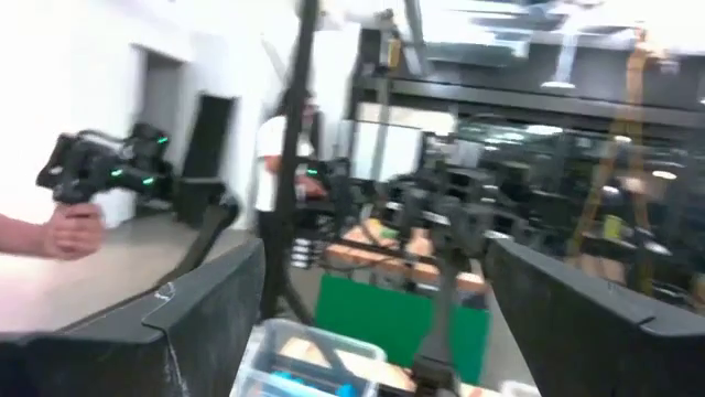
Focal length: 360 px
Operator: please estimate depth for point (114, 94)
Use feet. Return JSON.
Robot: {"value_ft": 12.4}
Operator: Compare point (545, 232) with point (232, 372): which one is closer to the camera? Return JSON.
Robot: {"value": "point (232, 372)"}
Operator: please estimate depth for point (259, 90)
Use feet. Return JSON.
Robot: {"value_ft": 14.9}
Operator: Is point (594, 294) nearer the camera than point (464, 27), or is it the reverse? Return JSON.
Robot: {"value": "point (594, 294)"}
